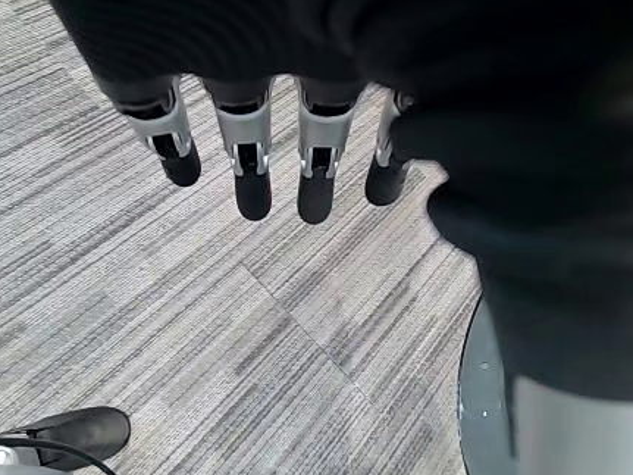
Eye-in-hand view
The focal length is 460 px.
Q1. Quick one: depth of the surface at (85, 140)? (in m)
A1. About 0.631 meters

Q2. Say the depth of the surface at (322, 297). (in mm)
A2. About 690 millimeters

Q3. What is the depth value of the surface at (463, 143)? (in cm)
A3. About 6.5 centimeters

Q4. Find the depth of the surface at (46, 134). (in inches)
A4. About 24.1 inches

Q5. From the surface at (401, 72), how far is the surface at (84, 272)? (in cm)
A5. About 58.3 centimeters

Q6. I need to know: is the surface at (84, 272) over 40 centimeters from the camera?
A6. Yes

